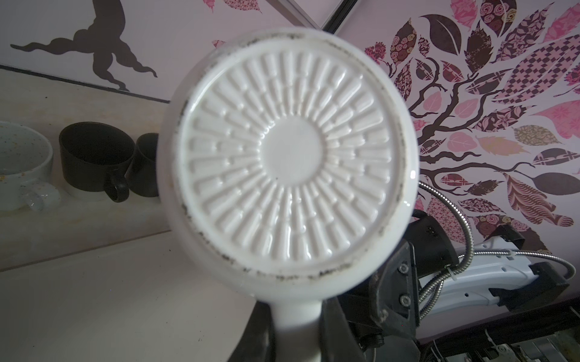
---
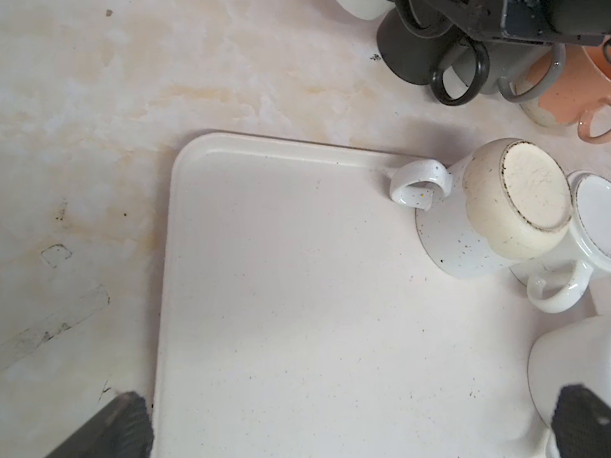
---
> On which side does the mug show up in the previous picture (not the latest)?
left
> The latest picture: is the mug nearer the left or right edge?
right
